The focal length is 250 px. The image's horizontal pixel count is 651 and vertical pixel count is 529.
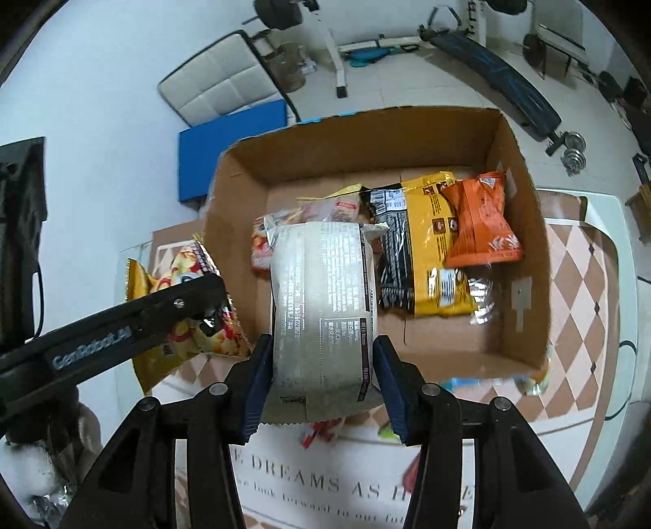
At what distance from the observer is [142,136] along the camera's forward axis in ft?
1.932

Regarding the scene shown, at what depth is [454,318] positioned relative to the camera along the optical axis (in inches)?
10.40

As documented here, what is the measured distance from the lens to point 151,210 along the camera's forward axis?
676 millimetres

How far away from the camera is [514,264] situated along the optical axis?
0.215 metres

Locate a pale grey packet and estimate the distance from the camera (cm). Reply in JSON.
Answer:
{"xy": [322, 313], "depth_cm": 11.6}

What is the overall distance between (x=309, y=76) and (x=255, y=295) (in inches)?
75.41

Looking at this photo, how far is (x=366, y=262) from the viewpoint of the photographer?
0.415 ft

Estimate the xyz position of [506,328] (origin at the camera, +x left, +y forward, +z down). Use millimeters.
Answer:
(-210, 229, 59)

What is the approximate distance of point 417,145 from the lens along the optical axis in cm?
26.2

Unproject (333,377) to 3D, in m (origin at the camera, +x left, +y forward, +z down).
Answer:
(-0.004, 0.107, 0.045)

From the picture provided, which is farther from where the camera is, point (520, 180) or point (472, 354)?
point (472, 354)

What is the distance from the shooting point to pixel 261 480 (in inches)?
12.61

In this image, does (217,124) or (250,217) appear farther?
(217,124)

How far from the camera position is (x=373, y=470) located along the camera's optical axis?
271 millimetres

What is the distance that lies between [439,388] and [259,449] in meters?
0.382

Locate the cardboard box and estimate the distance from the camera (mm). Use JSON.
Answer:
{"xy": [525, 228], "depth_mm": 184}

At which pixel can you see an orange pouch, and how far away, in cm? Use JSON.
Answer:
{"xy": [480, 228], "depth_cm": 20.8}

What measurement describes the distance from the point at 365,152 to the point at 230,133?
67.6cm
